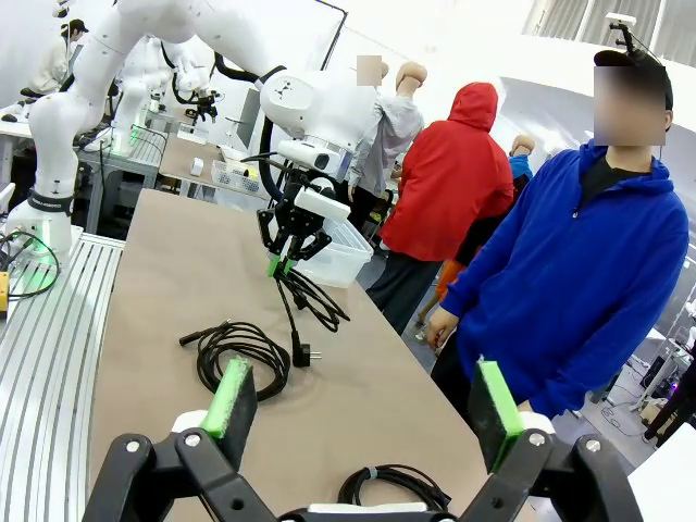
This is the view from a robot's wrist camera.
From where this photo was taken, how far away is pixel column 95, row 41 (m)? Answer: Somewhere near 0.60 metres.
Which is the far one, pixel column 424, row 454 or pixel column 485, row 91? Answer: Farther: pixel column 485, row 91
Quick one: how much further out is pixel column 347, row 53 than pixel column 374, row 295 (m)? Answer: Looks like 1.70 metres.
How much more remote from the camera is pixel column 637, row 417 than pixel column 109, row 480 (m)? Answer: About 3.02 metres further away.
